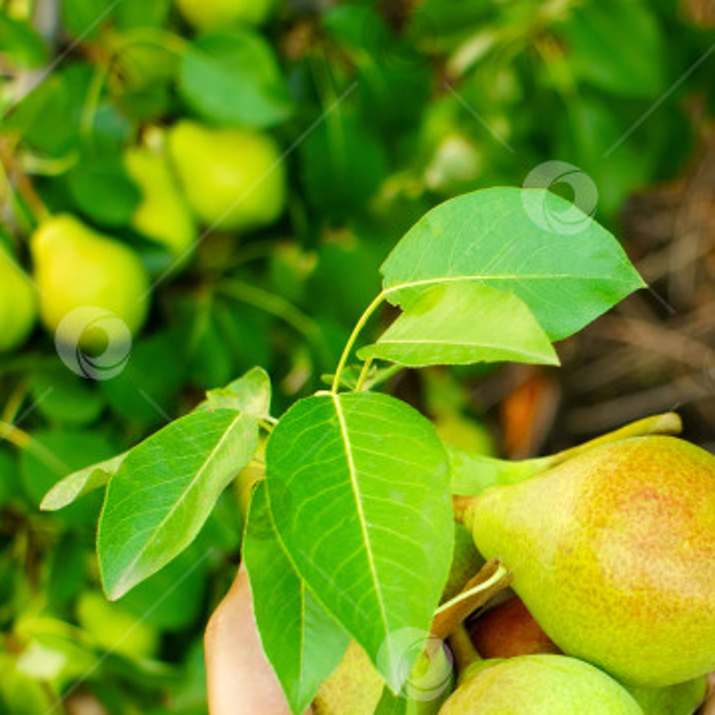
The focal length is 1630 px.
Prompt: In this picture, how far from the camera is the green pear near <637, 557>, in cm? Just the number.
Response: 47.4

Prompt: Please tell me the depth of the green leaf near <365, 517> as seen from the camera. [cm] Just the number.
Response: 40.7

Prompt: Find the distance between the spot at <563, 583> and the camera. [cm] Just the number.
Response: 48.7

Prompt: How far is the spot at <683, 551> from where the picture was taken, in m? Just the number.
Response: 0.477

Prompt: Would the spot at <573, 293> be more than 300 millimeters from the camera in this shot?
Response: Yes.

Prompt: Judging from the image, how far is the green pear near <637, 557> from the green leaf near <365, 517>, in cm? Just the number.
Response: 9.9

